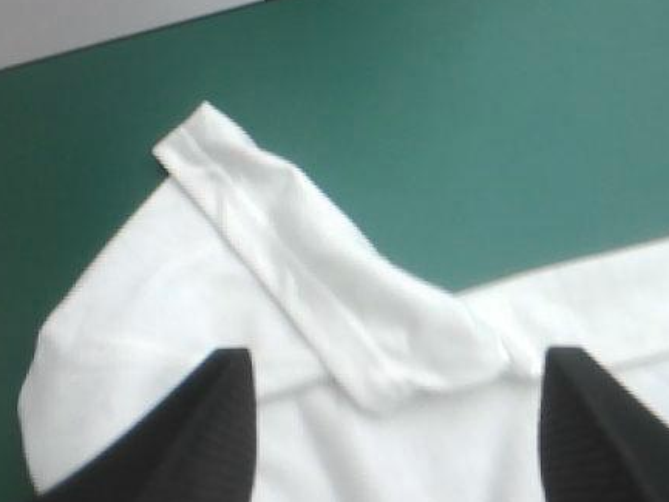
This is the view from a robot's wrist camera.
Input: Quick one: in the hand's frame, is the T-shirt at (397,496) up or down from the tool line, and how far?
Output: down by 16.4 centimetres
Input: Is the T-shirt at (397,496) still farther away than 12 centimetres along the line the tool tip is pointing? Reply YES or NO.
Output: YES
